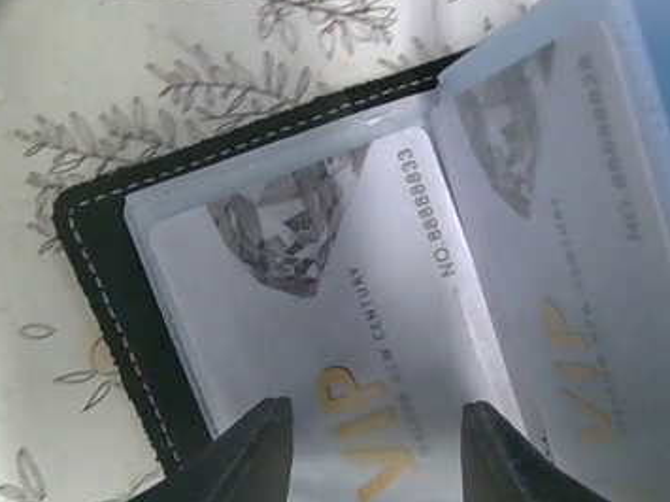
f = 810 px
Query: Determine whether the spot at (353, 38) is positioned at a distance of less than 0.07 m from the camera.
Result: no
Query: Determine whether the spot at (368, 429) is positioned at a distance of less than 0.066 m from the camera.
Result: no
Query: Determine whether the spot at (236, 121) is positioned at a distance of less than 0.077 m from the camera.
Result: no
Query: Determine whether the spot at (548, 184) is positioned at a distance of less than 0.07 m from the camera.
Result: no
Query: Determine whether the spot at (202, 144) is positioned at a distance of less than 0.3 m from the camera.
Result: yes
Query: Determine whether the spot at (618, 168) is positioned at a distance of less than 0.042 m from the camera.
Result: no
Query: Would you say the spot at (238, 27) sits under 0.4 m away from the camera?
Result: yes
